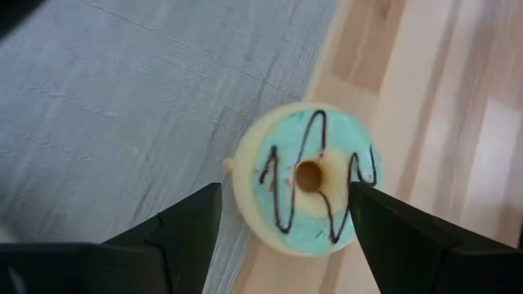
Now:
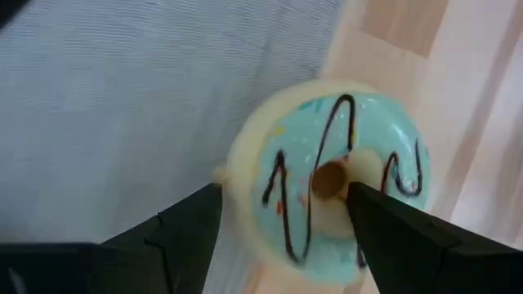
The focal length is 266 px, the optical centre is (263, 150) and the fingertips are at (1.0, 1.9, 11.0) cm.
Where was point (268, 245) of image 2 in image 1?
[262, 216]
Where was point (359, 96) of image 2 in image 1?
[329, 111]
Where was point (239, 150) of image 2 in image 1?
[244, 145]
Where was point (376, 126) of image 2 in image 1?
[341, 132]
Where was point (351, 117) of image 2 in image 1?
[324, 125]
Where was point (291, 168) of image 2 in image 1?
[281, 158]
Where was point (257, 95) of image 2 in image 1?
[256, 113]
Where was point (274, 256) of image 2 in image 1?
[266, 227]
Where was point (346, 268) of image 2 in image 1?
[320, 240]
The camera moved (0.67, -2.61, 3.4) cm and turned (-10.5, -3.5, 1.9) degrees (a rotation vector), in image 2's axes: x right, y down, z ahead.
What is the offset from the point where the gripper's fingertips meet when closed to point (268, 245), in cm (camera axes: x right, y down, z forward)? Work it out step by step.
Match in image 1: (262, 216)
Lens distortion: small
Corrected for the turn = (262, 216) rotated by (10.5, 3.5, -1.9) degrees = (279, 166)
Disparity in y = 166 - 245 = -79 px
Pixels from centre = 166 - 150 = 16 px
Depth = (focal length · move down - pixels from centre · move ahead) / disparity = (266 · (-2.61) - 16 · 3.4) / (-79) = (-694.26 - 54.4) / (-79) = -748.66 / (-79) = 9.5 cm
Right of the camera = (x - centre x) · depth / focal length = (268 - 263) · 9.5 / 266 = 0.2 cm
Down from the camera = (y - centre y) · depth / focal length = (245 - 150) · 9.5 / 266 = 3.4 cm
Offset = (right, down, depth) - fingertips = (0.2, 3.4, 9.5) - (1.0, 1.9, 11.0) = (-0.8, 1.5, -1.5) cm
If I closed now, would that point be between the fingertips? yes
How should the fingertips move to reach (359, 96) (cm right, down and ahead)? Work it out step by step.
Match in image 1: (329, 111)
Lens distortion: small
Corrected for the turn = (329, 111) rotated by (10.5, 3.5, -1.9) degrees = (348, 55)
Disparity in y = 55 - 96 = -41 px
Pixels from centre = 55 - 150 = -95 px
Depth = (focal length · move down - pixels from centre · move ahead) / disparity = (266 · (-2.61) - (-95) · 3.4) / (-41) = (-694.26 - (-323)) / (-41) = -371.26 / (-41) = 9.1 cm
Right of the camera = (x - centre x) · depth / focal length = (359 - 263) · 9.1 / 266 = 3.3 cm
Down from the camera = (y - centre y) · depth / focal length = (96 - 150) · 9.1 / 266 = -1.8 cm
Offset = (right, down, depth) - fingertips = (3.3, -1.8, 9.1) - (1.0, 1.9, 11.0) = (2.3, -3.7, -1.9) cm
If I closed now, would that point be between the fingertips? no
